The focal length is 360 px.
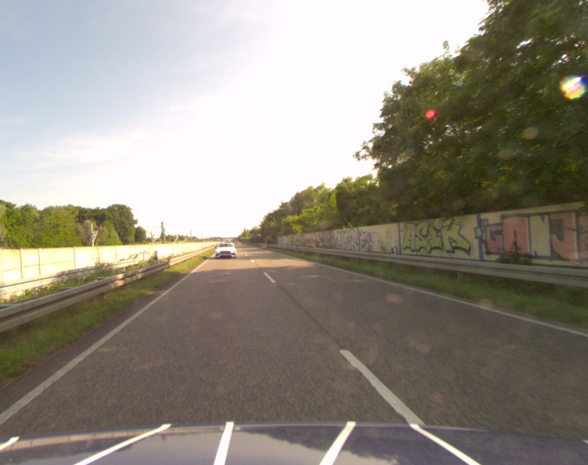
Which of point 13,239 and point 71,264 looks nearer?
point 71,264

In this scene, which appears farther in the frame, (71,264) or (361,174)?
(361,174)

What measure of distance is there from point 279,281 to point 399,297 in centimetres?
544

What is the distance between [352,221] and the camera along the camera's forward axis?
116 feet

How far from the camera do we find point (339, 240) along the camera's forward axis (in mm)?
29984

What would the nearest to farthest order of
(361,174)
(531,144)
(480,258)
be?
(531,144) → (480,258) → (361,174)

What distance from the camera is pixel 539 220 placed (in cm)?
1130

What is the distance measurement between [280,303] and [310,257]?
2096cm

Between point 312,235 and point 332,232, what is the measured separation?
7.81 metres

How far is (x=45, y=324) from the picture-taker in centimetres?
508

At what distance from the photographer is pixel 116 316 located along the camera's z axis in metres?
7.34

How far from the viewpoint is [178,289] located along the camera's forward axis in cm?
1196

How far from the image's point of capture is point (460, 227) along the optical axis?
14.8 metres

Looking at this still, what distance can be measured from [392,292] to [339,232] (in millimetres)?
19569

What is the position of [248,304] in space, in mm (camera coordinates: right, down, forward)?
(-1289, 1941, 9560)

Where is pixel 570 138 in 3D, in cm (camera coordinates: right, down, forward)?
(517, -179, 808)

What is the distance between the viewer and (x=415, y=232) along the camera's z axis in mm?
17985

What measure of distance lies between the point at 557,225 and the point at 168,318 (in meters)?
10.2

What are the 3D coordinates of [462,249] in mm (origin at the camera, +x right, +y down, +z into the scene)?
(6014, 662, 14612)

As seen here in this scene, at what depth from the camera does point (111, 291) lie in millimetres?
8272

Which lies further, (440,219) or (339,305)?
(440,219)

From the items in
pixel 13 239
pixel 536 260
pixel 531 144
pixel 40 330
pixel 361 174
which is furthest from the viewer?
pixel 13 239

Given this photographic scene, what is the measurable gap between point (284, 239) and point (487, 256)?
46.7 metres
